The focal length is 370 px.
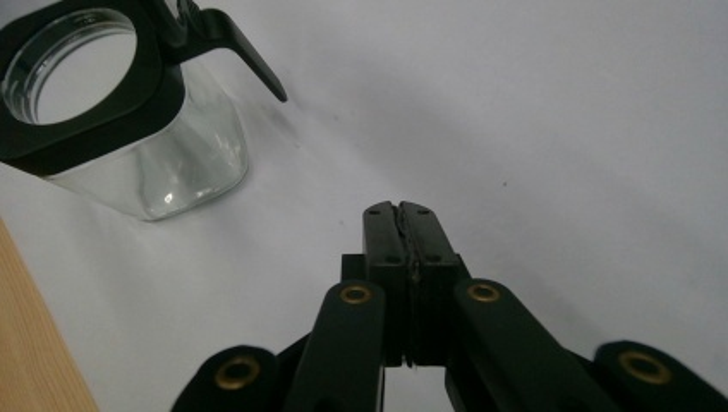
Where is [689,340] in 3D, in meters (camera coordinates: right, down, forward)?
(0.137, 0.057, 0.156)

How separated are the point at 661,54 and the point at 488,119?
0.099 metres

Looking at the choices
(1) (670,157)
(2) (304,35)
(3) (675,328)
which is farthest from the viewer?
(2) (304,35)

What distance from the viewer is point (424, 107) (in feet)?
0.682

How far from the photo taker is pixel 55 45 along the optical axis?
0.520 ft

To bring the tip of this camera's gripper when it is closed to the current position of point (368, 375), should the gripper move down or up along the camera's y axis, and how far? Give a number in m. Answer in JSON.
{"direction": "down", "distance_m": 0.017}

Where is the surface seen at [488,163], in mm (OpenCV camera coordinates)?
(64, -21, 192)

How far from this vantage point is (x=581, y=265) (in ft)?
0.561

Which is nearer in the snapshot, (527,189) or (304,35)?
(527,189)

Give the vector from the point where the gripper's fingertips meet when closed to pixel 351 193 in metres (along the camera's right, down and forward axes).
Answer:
(-0.015, -0.013, 0.086)

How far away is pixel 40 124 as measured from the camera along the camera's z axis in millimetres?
134

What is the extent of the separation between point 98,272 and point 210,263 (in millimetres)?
66

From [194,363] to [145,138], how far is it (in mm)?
110

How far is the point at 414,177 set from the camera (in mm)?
196

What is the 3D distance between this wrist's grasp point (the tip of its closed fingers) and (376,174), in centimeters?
9.0

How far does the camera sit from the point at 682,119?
186 millimetres

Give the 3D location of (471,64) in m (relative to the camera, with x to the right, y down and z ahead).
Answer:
(0.062, -0.081, 0.212)

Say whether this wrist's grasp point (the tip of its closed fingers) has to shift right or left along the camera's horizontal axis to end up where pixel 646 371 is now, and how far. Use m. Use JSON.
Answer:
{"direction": "right", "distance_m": 0.033}

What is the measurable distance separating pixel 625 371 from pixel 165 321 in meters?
0.199

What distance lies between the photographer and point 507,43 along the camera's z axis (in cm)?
21.3

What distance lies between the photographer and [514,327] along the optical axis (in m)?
0.061

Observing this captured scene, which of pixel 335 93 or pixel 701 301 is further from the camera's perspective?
pixel 335 93

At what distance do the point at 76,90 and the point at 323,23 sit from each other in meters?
0.143

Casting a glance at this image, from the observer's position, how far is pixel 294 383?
51mm

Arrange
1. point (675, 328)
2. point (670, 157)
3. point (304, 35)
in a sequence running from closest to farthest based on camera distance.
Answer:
point (675, 328) < point (670, 157) < point (304, 35)

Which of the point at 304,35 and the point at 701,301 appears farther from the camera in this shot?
the point at 304,35

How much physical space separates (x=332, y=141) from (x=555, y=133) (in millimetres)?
118
